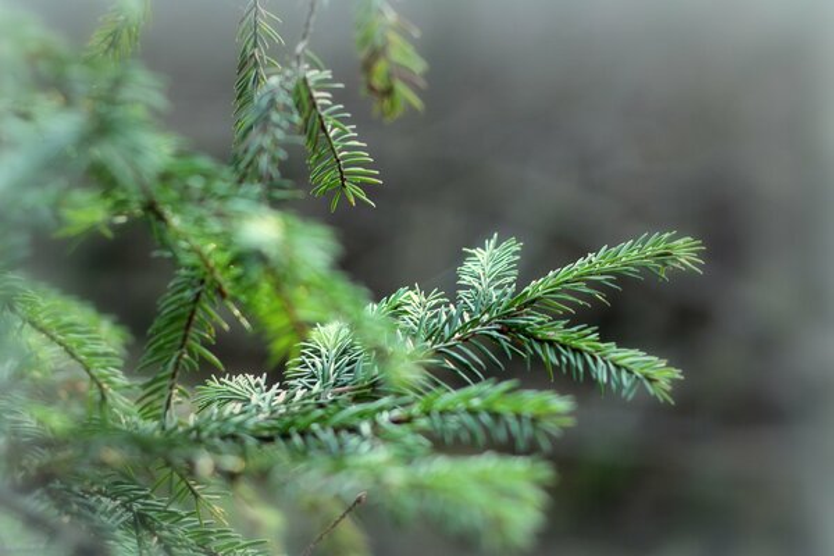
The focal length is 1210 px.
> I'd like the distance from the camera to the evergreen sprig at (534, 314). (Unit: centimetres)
64.1 centimetres
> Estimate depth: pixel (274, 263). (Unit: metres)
0.491 metres
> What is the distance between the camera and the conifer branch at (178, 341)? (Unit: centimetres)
57.2 centimetres
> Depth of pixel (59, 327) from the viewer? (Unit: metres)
0.613 metres
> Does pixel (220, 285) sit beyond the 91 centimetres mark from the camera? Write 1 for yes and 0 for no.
0
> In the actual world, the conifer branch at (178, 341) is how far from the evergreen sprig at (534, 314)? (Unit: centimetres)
18.8 centimetres
